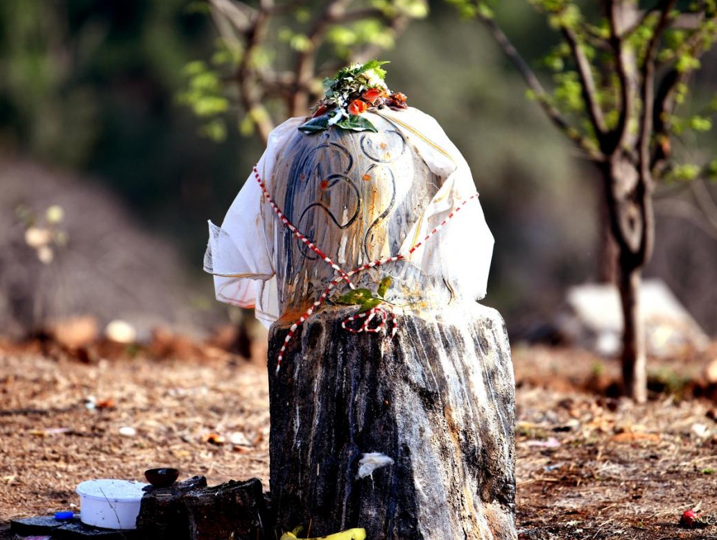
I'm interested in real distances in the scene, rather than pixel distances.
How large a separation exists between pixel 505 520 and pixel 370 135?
1.73 metres

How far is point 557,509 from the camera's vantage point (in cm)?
989

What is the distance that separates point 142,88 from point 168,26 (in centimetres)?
159

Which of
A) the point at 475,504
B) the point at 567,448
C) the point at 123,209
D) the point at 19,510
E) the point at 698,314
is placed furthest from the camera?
the point at 123,209

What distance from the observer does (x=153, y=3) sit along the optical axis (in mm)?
44913

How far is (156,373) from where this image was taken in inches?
635

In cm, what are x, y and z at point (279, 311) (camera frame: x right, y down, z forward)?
(-35, 19, 916)

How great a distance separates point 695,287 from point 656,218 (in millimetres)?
1854

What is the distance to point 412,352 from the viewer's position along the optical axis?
324 inches

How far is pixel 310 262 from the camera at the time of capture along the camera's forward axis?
28.4ft

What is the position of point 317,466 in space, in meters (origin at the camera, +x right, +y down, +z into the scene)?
(-0.17, 0.79, 8.25)

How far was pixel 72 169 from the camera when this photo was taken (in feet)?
139

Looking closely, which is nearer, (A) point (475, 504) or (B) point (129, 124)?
(A) point (475, 504)

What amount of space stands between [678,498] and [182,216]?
34998 mm

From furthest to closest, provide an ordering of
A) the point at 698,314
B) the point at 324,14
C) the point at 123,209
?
the point at 123,209
the point at 698,314
the point at 324,14

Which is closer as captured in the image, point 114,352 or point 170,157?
point 114,352

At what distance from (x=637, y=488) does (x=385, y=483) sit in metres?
2.69

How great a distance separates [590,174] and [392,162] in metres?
37.4

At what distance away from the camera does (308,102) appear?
62.7ft

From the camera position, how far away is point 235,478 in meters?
10.9

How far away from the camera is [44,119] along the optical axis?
41.3 meters

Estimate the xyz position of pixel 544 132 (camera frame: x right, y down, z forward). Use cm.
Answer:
(417, -308, 4547)

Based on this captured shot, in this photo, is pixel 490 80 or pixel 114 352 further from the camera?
pixel 490 80
